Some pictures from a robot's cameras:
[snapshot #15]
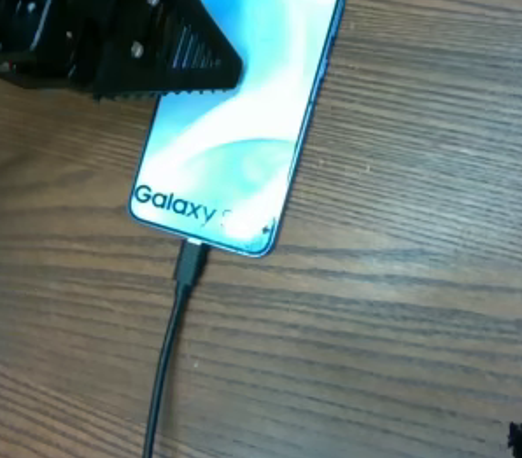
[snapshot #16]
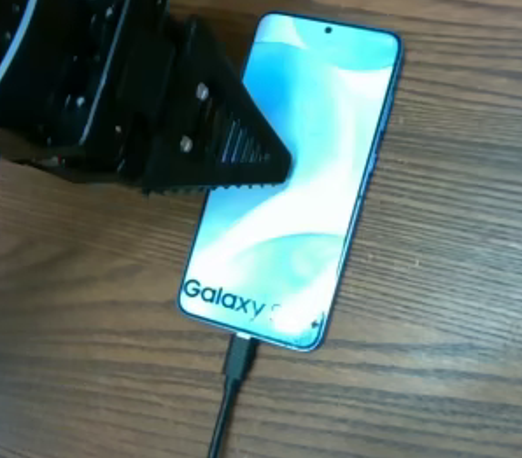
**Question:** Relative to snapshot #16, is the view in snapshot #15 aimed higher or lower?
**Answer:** lower

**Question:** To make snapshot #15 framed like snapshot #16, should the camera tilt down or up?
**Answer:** up

